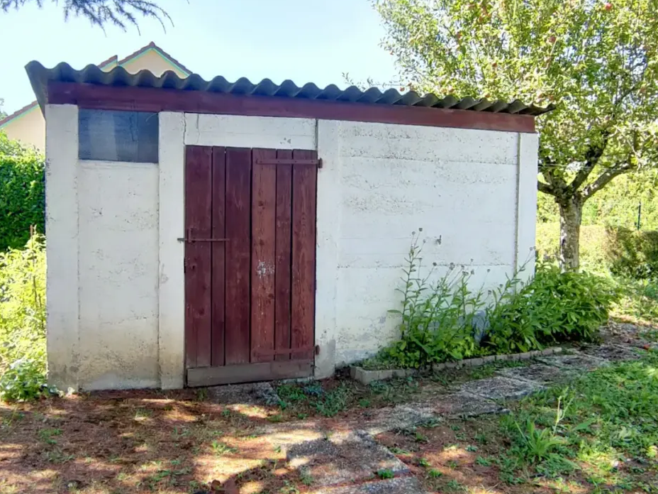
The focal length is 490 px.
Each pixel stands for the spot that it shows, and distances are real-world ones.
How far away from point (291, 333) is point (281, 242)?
2.95ft

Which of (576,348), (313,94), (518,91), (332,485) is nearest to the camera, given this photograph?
(332,485)

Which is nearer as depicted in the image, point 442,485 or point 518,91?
point 442,485

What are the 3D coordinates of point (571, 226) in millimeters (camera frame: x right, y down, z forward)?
(4738, -415, 9961)

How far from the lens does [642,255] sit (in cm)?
1214

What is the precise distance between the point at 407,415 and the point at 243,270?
6.37 ft

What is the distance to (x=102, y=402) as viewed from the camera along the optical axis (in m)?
4.10

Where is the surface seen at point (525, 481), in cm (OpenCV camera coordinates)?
(115, 137, 298)

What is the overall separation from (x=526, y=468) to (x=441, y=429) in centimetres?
68

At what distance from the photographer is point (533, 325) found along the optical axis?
5705mm

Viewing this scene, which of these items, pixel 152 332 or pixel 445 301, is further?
pixel 445 301

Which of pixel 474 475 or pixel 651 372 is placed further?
pixel 651 372

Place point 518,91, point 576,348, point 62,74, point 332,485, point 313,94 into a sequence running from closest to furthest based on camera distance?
point 332,485 < point 62,74 < point 313,94 < point 576,348 < point 518,91

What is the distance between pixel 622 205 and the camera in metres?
17.4

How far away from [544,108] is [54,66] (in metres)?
4.94

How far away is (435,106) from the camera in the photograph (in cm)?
530

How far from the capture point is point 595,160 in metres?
9.15

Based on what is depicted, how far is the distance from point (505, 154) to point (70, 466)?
16.8 feet

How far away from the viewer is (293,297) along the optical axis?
191 inches

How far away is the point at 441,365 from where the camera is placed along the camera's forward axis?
5.17 m

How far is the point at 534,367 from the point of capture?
5.30 meters

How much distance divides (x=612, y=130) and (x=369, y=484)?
7.76m

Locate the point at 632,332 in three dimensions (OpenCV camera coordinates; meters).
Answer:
(4.12, 1.16, 6.96)
